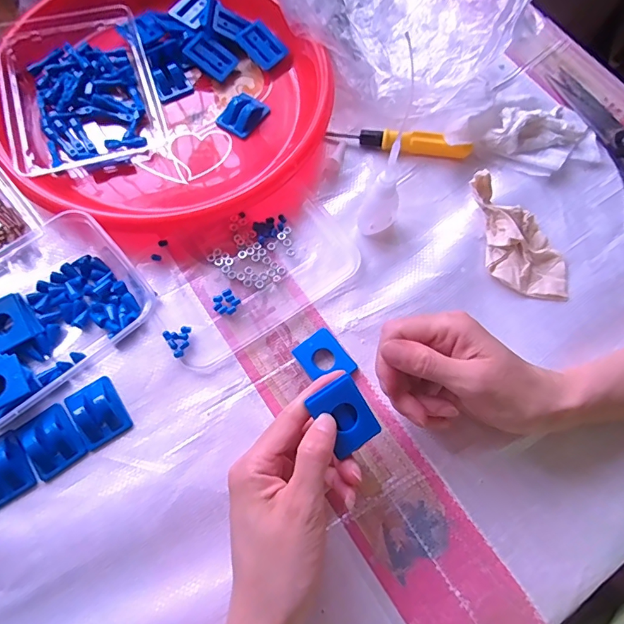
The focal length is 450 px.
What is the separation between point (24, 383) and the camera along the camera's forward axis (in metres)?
0.313

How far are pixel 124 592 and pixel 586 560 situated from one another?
303 millimetres

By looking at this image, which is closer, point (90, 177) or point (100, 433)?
point (100, 433)

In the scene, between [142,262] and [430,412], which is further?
[142,262]

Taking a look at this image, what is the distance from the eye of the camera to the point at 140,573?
28.9 cm

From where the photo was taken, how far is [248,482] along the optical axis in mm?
258

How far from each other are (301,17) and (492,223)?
9.93 inches

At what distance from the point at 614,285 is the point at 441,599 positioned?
0.281 meters

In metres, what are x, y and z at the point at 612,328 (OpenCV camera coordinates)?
(0.241, 0.013, 0.360)

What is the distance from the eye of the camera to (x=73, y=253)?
370 mm

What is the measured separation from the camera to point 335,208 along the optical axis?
1.304 feet

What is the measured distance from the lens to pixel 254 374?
0.344 m

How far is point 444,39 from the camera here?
403mm

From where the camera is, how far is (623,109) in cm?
45.2

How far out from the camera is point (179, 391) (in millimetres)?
337

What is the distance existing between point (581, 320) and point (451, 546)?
7.99 inches

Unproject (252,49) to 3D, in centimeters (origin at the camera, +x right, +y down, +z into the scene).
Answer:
(-5.9, -25.9, 44.3)

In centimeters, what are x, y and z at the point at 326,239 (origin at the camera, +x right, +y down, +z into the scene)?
(1.2, -6.2, 38.5)

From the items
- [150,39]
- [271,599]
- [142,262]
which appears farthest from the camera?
[150,39]

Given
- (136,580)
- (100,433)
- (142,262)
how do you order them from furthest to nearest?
(142,262)
(100,433)
(136,580)

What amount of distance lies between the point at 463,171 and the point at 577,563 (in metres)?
0.322

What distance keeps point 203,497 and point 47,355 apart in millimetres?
161
